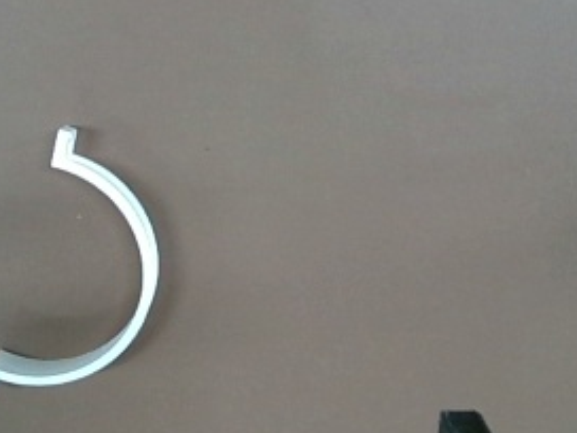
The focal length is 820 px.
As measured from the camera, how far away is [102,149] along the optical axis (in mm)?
556

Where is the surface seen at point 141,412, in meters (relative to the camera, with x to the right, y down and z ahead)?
(-0.105, 0.138, 0.599)

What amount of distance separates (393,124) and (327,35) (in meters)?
0.07

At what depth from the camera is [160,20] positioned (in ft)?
1.76

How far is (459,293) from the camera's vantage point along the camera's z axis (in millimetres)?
584

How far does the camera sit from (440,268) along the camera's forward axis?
0.58m

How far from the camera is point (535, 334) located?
1.941 ft

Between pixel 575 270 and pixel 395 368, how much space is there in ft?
0.47

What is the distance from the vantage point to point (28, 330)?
22.98 inches

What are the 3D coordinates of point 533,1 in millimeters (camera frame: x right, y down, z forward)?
(162, -143, 539)

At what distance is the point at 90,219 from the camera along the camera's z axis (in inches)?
22.30

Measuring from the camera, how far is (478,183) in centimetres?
56.6

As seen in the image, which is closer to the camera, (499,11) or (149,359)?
(499,11)

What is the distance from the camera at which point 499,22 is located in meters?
0.54

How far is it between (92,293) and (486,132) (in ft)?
0.96

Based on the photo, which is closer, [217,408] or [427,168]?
[427,168]

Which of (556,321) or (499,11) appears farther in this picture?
(556,321)

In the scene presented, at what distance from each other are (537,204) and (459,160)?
62 mm

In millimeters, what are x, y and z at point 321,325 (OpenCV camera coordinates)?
(22, 75, 587)

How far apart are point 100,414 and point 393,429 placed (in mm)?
208

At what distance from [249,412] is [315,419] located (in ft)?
0.15
